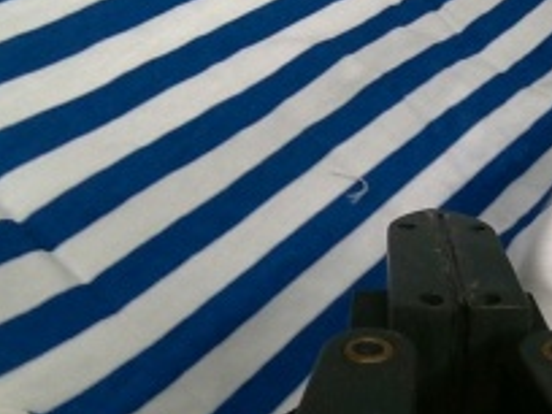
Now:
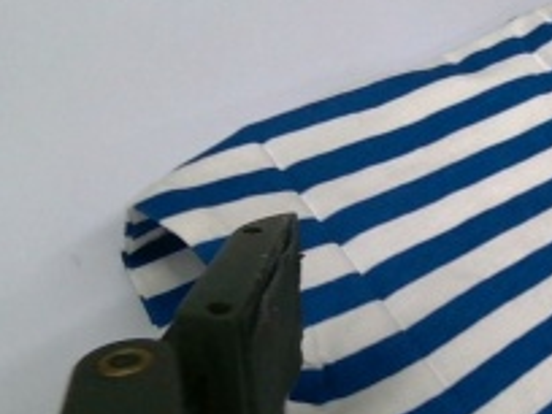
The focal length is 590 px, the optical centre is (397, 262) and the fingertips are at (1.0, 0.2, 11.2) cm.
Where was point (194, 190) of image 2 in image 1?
out of view
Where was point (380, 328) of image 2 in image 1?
out of view
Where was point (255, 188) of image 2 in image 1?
out of view
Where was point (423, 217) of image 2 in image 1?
[53, 76]
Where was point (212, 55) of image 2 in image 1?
out of view
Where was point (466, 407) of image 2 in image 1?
[111, 301]
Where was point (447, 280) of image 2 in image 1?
[87, 153]
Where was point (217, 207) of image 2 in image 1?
out of view
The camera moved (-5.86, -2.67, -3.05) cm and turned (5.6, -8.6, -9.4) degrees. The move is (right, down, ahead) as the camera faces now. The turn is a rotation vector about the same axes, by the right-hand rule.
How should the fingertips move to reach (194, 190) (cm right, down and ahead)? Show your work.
In image 1: out of view, so can't triangulate
Depth by eye: about 16.5 cm
Right of the camera = (x - centre x) * depth / focal length = (194 - 397) * 16.5 / 590 = -5.7 cm
Down from the camera = (y - centre y) * depth / focal length = (190 - 262) * 16.5 / 590 = -2.0 cm
Offset = (right, down, depth) - fingertips = (-5.7, -2.0, 16.5) - (1.0, 0.2, 11.2) = (-6.7, -2.2, 5.3) cm
If I closed now, would that point be between the fingertips? no
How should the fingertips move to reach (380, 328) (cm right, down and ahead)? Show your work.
In image 1: out of view, so can't triangulate
Depth by eye: about 15.4 cm
Right of the camera = (x - centre x) * depth / focal length = (380 - 397) * 15.4 / 590 = -0.4 cm
Down from the camera = (y - centre y) * depth / focal length = (328 - 262) * 15.4 / 590 = 1.7 cm
Offset = (right, down, depth) - fingertips = (-0.4, 1.7, 15.4) - (1.0, 0.2, 11.2) = (-1.4, 1.5, 4.2) cm
If I closed now, would that point be between the fingertips? no
